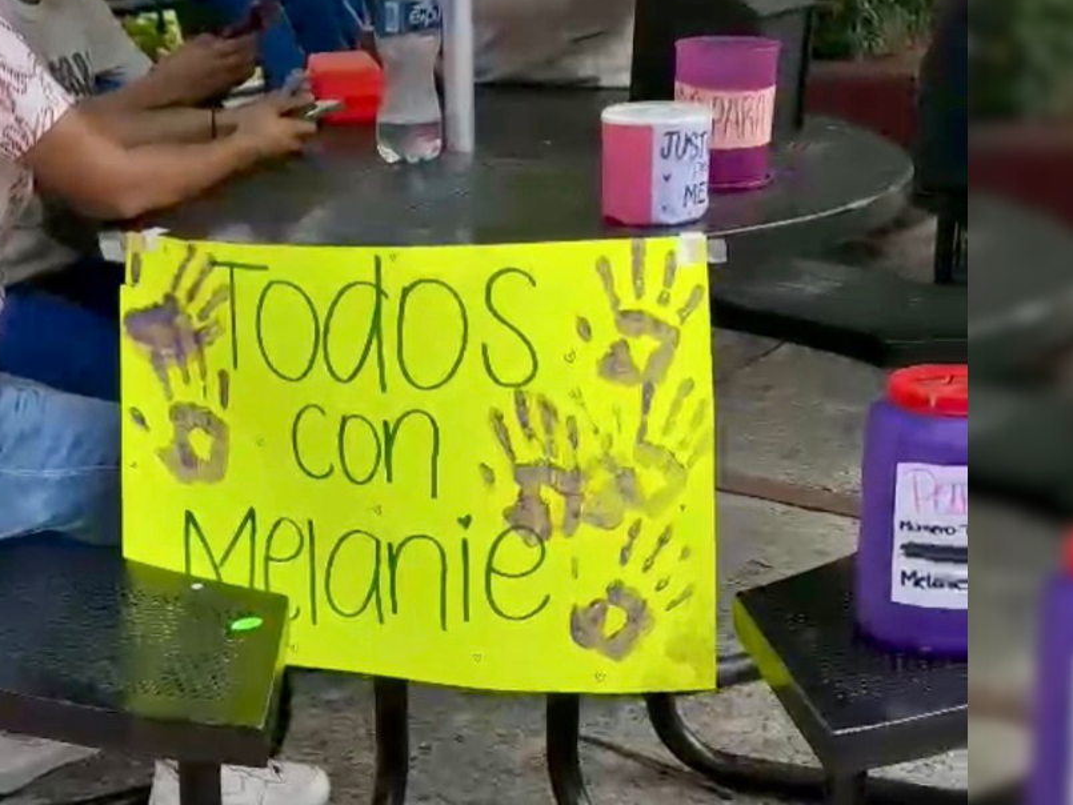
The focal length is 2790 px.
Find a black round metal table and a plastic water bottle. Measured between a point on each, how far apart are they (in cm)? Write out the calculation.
Black round metal table: at (533, 203), depth ≈ 298.3 cm
Plastic water bottle: at (409, 55), depth ≈ 322.5 cm
Offset in the image plane ≈ 21.8 cm
Depth offset = 322.5 − 298.3 = 24.2 cm
Distance = √(offset in the image plane² + depth offset²) = √(21.8² + 24.2²) = 32.6 cm
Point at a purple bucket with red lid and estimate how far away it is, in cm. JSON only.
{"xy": [916, 516], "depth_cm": 264.7}
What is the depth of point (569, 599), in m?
2.765
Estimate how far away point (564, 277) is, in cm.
272.9
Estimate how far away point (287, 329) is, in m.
2.783
